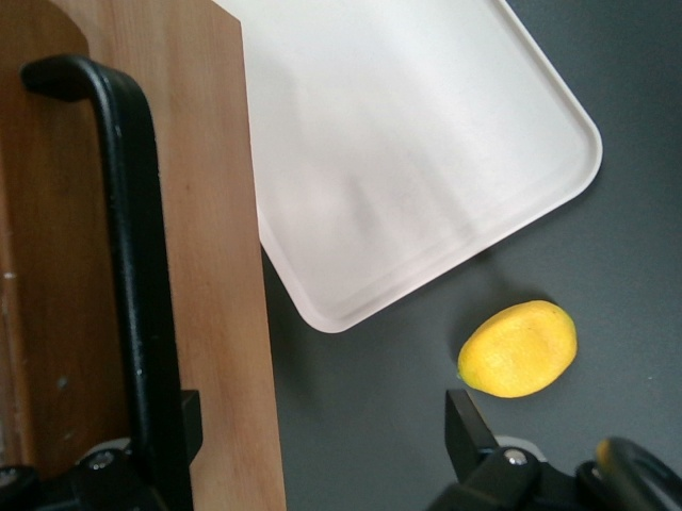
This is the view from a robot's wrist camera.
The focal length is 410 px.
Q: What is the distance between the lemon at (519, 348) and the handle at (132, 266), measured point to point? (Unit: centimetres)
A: 24.8
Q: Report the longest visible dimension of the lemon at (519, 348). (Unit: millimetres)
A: 79
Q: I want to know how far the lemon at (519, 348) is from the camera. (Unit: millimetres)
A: 273
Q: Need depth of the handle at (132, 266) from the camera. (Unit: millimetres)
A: 102
